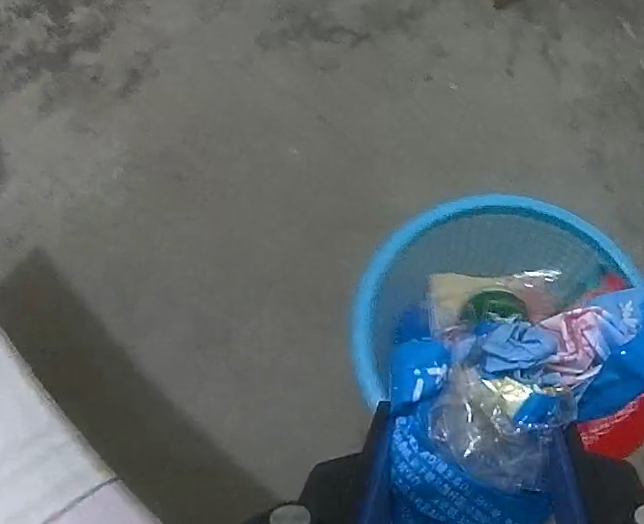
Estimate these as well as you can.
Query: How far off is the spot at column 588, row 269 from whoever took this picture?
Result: Approximately 17.5 inches.
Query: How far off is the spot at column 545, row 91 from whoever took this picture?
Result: Approximately 30.8 inches.
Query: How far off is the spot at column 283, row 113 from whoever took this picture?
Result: Approximately 31.4 inches.
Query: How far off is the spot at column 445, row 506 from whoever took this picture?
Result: Approximately 3.9 inches.
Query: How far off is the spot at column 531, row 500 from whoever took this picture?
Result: Approximately 3.9 inches.
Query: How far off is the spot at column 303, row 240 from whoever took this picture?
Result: Approximately 27.5 inches.
